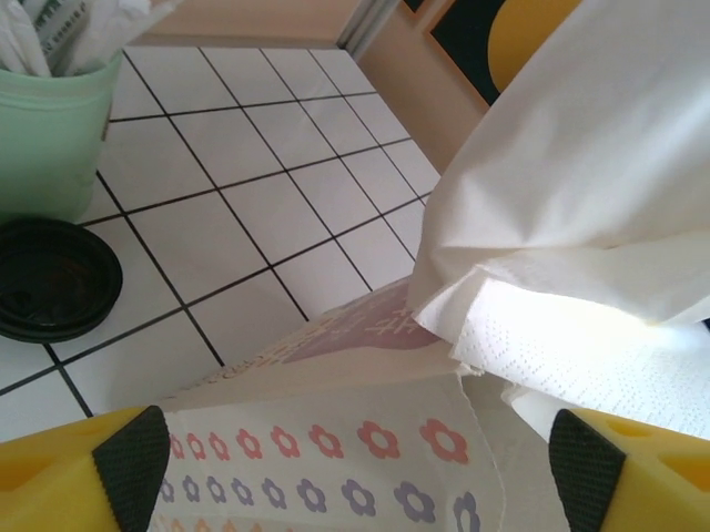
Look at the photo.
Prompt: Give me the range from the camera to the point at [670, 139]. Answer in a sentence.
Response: Relative to the camera, the point at [670, 139] sits at a depth of 10.6 cm.

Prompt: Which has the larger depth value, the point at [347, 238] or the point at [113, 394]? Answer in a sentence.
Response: When the point at [347, 238] and the point at [113, 394] are compared by camera distance, the farther is the point at [347, 238].

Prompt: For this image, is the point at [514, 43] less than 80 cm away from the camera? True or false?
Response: true

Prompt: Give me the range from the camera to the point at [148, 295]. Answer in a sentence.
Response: The distance from the camera to the point at [148, 295] is 36.2 cm.

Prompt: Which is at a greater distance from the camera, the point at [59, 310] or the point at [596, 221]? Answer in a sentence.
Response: Of the point at [59, 310] and the point at [596, 221], the more distant from the viewpoint is the point at [59, 310].

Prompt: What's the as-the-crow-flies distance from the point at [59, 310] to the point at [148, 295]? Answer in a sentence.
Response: As the crow flies, the point at [59, 310] to the point at [148, 295] is 6.9 cm.

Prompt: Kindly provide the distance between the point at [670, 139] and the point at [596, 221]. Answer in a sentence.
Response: Measured point to point, the point at [670, 139] and the point at [596, 221] are 2.5 cm apart.

